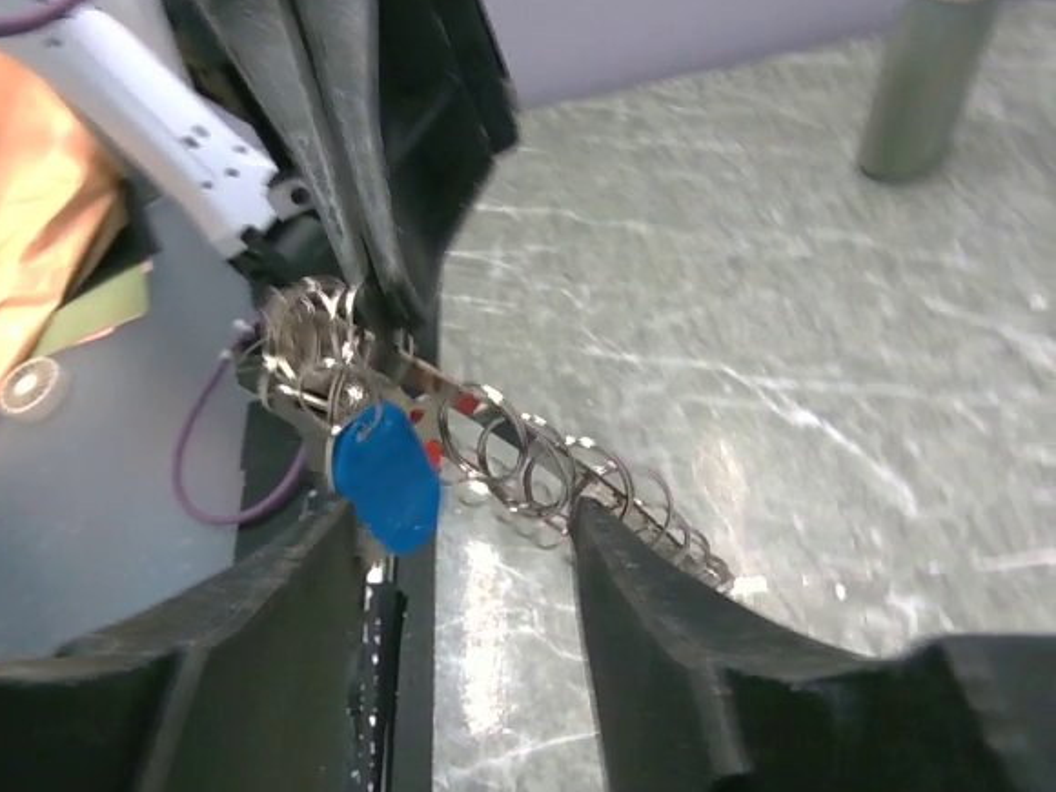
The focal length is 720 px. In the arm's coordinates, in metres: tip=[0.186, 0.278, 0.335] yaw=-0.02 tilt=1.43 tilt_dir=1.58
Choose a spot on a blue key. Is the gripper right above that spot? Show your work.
Blue key: pixel (383, 468)
Spot straight below the gripper: (603, 741)
Offset right in the image ≈ -0.011 m
Offset up in the image ≈ 0.003 m
Image right, in the arm's axes = (cos(yaw), sin(yaw)) = (cos(-0.02), sin(-0.02)) = (1.000, -0.020)
Image up, in the arm's axes = (-sin(yaw), cos(yaw)) = (0.020, 1.000)
Move = offset right × image right + offset up × image up = -0.011 × (1.000, -0.020) + 0.003 × (0.020, 1.000) = (-0.011, 0.003) m
Target = tip + move = (0.186, 0.278) + (-0.011, 0.003) = (0.175, 0.281) m
Length of the move = √((-0.011)² + 0.003²) = 0.011 m
Lined up (within 0.02 m)? 0.011 < 0.02, so yes
